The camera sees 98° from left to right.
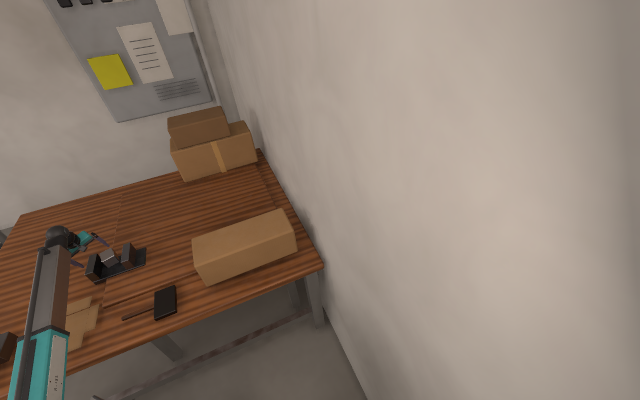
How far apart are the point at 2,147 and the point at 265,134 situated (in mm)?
2777

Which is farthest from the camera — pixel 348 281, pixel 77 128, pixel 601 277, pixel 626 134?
pixel 77 128

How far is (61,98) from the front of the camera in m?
2.677

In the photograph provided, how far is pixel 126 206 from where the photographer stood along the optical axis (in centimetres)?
196.7

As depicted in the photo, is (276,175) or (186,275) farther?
(276,175)

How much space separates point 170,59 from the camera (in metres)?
2.811

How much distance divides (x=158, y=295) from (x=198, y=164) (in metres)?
1.006

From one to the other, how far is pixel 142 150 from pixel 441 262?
142.19 inches

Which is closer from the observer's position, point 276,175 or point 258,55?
point 258,55

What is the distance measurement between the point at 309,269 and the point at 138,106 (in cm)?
271.2

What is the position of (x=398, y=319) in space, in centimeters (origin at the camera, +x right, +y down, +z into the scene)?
(22.9, 34.8, 81.5)

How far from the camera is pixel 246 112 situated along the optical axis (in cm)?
265.4

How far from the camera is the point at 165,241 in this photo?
168.2 cm

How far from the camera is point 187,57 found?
285.8cm

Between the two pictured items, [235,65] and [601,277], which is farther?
[235,65]

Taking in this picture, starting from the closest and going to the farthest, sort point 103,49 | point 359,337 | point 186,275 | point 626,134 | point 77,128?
point 626,134 < point 359,337 < point 186,275 < point 103,49 < point 77,128

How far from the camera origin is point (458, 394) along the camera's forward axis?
24.80 inches

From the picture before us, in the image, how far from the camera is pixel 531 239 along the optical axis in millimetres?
339

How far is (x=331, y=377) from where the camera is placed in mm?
1776

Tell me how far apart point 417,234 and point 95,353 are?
1488 mm

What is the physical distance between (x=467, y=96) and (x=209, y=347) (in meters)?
2.223

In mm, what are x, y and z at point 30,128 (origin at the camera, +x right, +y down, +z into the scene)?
(-2808, -694, 2714)

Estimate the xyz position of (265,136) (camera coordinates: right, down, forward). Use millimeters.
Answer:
(-397, -463, 2040)
